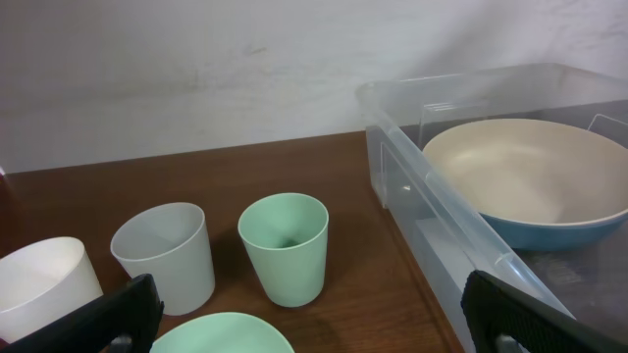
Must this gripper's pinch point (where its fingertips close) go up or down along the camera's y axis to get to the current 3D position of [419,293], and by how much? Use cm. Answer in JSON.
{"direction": "down", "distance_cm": 7.4}

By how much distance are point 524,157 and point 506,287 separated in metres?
0.388

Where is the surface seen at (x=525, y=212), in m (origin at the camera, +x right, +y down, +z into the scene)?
(0.230, 0.038, 0.346)

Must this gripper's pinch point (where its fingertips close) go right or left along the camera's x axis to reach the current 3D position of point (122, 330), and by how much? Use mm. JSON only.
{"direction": "left", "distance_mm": 47}

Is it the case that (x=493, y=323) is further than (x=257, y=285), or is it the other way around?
(x=257, y=285)

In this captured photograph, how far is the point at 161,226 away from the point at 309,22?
410 mm

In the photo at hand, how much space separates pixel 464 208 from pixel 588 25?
64.8 centimetres

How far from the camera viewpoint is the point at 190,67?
553 millimetres

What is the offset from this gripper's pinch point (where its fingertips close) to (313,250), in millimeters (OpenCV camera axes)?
(-1, 24, 157)

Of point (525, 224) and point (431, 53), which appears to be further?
point (431, 53)

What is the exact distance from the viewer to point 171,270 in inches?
10.00

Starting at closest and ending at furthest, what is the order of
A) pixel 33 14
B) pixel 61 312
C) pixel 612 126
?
1. pixel 61 312
2. pixel 612 126
3. pixel 33 14

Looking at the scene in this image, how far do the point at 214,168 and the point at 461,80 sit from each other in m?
0.407

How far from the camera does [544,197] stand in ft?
1.168

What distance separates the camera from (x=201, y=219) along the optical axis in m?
0.286

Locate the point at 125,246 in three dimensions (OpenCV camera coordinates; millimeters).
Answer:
(-164, 59, 272)

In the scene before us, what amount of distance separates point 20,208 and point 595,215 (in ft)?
2.495

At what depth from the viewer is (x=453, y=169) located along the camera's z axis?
16.01 inches

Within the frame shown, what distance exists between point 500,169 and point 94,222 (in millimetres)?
553

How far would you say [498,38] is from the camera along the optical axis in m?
0.579

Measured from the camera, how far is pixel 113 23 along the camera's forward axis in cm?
51.0

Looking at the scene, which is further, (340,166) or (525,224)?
(340,166)

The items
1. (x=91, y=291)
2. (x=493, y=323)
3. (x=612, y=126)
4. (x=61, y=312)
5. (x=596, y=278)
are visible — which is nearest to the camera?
(x=493, y=323)

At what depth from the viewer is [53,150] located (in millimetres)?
600

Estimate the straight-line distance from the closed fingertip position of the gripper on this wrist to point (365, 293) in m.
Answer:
0.222

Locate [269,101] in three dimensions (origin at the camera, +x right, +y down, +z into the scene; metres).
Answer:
(-0.086, -0.142, 0.595)

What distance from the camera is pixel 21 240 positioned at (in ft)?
1.378
